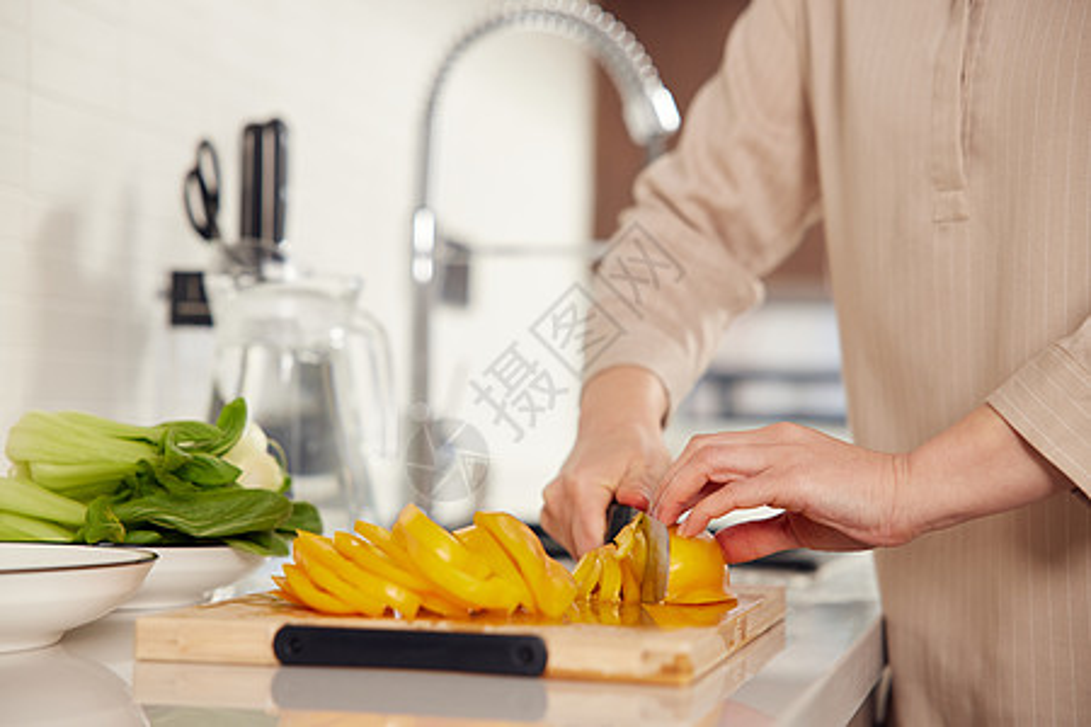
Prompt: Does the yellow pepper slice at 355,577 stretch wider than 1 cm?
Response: Yes

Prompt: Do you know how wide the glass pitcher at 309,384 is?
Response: About 15 cm

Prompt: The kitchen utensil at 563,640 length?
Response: About 34 cm

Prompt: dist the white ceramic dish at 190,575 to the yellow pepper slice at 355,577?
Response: About 18 cm

